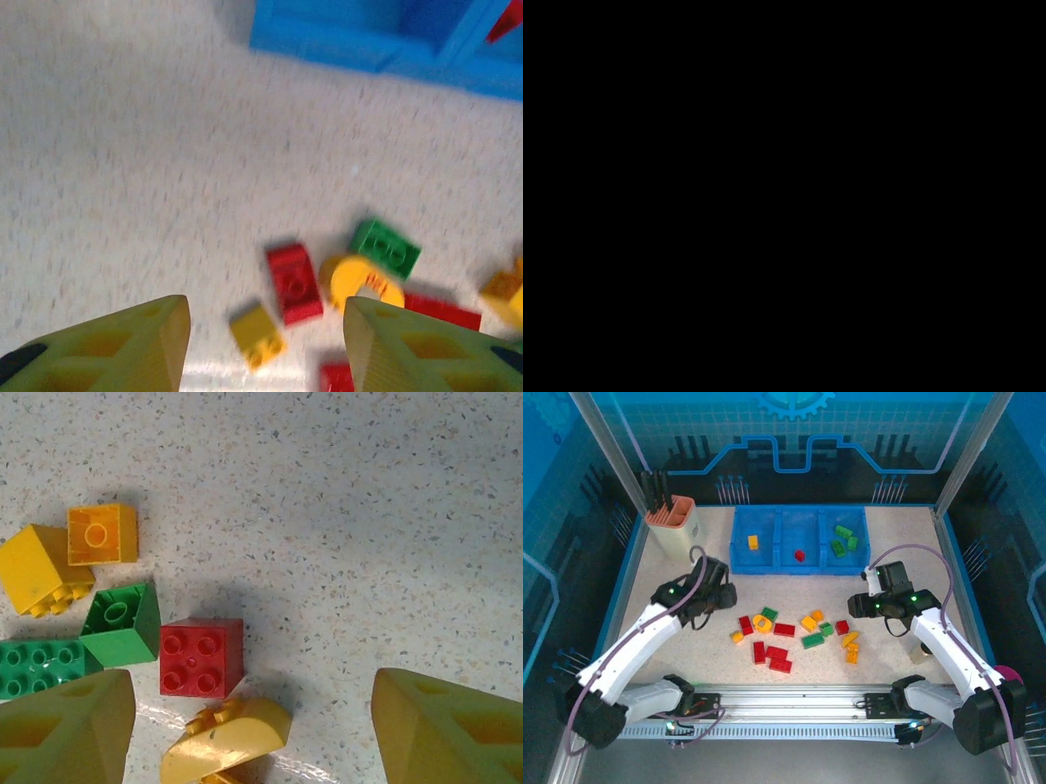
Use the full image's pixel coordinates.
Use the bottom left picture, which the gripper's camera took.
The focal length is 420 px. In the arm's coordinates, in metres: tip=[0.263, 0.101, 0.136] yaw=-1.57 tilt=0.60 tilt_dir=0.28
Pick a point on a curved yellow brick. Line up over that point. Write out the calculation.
Curved yellow brick: pixel (223, 738)
Going straight down, the gripper lands at: (297, 630)
Error right in the image: about -0.032 m
Error up in the image: about -0.046 m
Image right, in the arm's axes = (cos(yaw), sin(yaw)) = (cos(-1.57), sin(-1.57)) = (0.001, -1.000)
Image up, in the arm's axes = (-sin(yaw), cos(yaw)) = (1.000, 0.001)
Move = error right * image right + error up * image up = -0.032 * (0.001, -1.000) + (-0.046) * (1.000, 0.001) = (-0.046, 0.032) m
New position = tip + move = (0.263, 0.101) + (-0.046, 0.032) = (0.217, 0.133) m
Distance to move = sqrt((-0.046)^2 + 0.032^2) = 0.056 m
Lined up to begin with (within 0.02 m)? 0.056 >= 0.02, so no
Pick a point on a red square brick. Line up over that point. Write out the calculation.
Red square brick: pixel (201, 657)
Going straight down, the gripper lands at: (297, 630)
Error right in the image: about -0.040 m
Error up in the image: about -0.009 m
Image right, in the arm's axes = (cos(yaw), sin(yaw)) = (cos(-1.57), sin(-1.57)) = (0.001, -1.000)
Image up, in the arm's axes = (-sin(yaw), cos(yaw)) = (1.000, 0.001)
Move = error right * image right + error up * image up = -0.040 * (0.001, -1.000) + (-0.009) * (1.000, 0.001) = (-0.009, 0.040) m
New position = tip + move = (0.263, 0.101) + (-0.009, 0.040) = (0.254, 0.141) m
Distance to move = sqrt((-0.009)^2 + 0.040^2) = 0.041 m
Lined up to begin with (within 0.02 m)? 0.041 >= 0.02, so no
